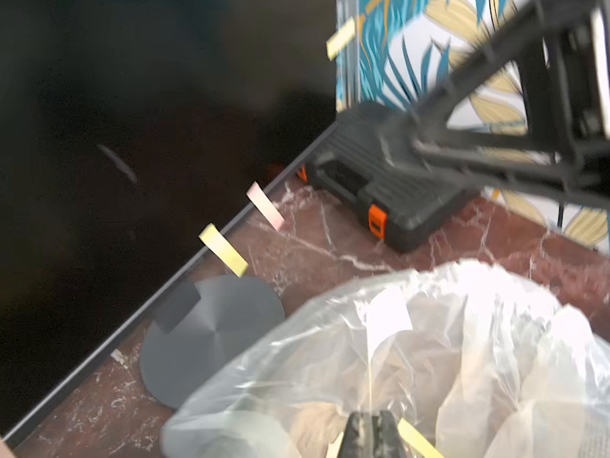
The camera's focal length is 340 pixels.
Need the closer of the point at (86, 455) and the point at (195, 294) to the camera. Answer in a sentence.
Measured from the camera, the closer of the point at (86, 455) and the point at (195, 294) is the point at (86, 455).

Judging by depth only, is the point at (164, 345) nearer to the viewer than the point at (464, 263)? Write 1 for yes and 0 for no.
0

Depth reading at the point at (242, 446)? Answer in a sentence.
Looking through the camera, the point at (242, 446) is about 18.0 cm away.

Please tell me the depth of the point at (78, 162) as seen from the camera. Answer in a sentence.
From where the picture was taken, the point at (78, 162) is about 26.3 cm away.

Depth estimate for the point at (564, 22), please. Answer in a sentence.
The depth of the point at (564, 22) is 7.8 cm.

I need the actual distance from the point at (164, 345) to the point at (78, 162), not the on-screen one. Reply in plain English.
Straight-line distance, the point at (164, 345) to the point at (78, 162): 32.6 cm.

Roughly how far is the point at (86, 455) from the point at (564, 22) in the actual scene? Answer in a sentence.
The direct distance between the point at (86, 455) and the point at (564, 22) works out to 57.9 cm.

